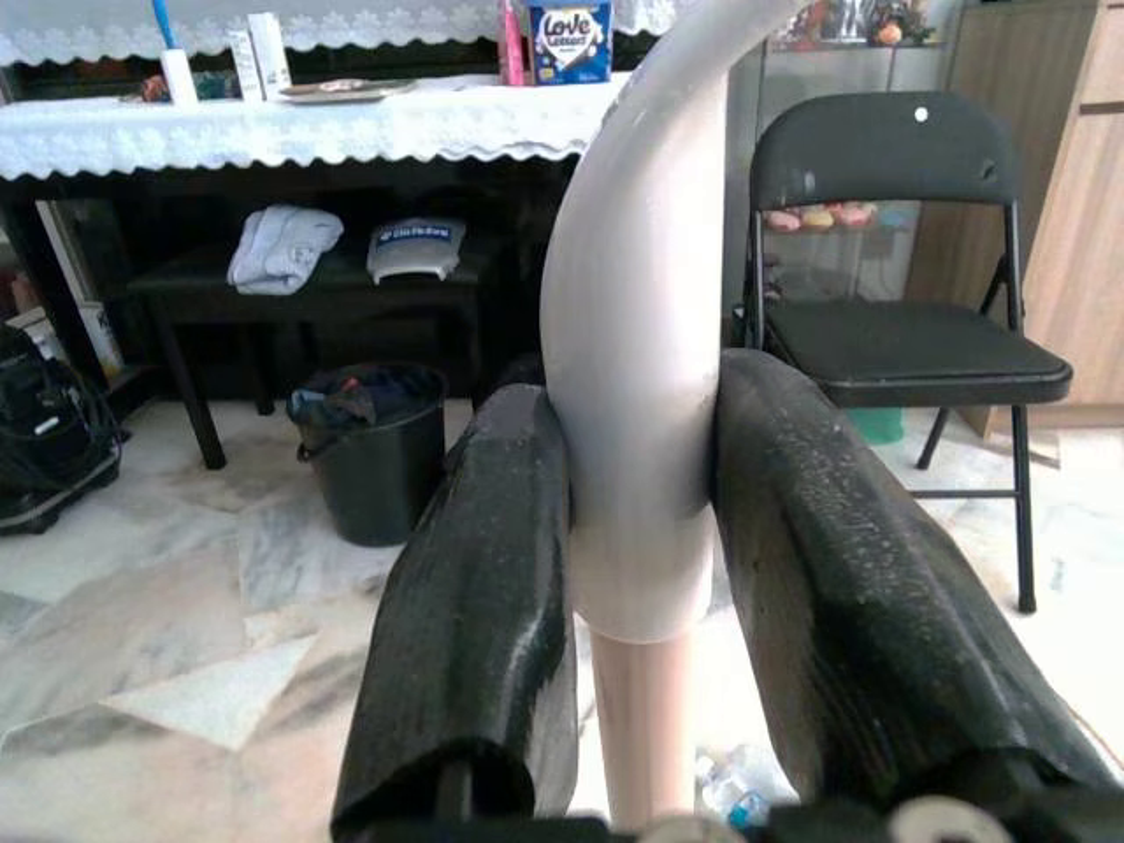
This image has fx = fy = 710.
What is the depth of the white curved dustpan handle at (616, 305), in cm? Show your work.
Real size ~ 2.1 cm
Edges: (543, 294), (718, 321)
Size in the image = sqrt((718 - 543)**2 + (321 - 294)**2) = 177 px
Depth = focal length * real size / size in the image = 710 * 2.1 / 177 = 8.4 cm
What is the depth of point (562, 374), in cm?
8.8
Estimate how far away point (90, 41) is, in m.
1.370
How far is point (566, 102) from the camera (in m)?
1.195
